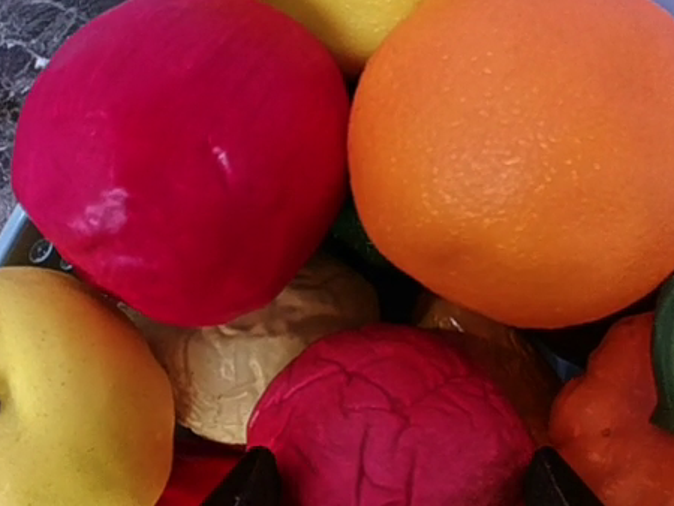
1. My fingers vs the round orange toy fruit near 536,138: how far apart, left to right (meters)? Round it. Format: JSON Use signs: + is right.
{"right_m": 0.02}
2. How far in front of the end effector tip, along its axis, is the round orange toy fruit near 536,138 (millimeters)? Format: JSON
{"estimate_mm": 7}
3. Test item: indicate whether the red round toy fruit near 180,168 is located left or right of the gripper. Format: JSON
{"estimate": "left"}
